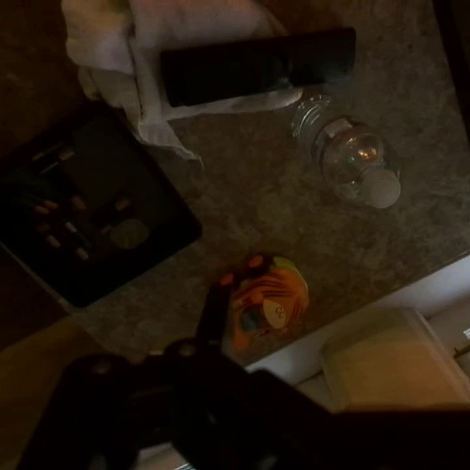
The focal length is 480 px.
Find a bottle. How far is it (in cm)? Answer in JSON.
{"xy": [348, 149], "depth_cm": 38.8}
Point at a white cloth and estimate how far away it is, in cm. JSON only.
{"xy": [122, 31], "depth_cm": 38.5}
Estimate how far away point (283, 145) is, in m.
0.536
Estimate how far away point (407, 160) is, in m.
0.574
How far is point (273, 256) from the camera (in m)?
0.605
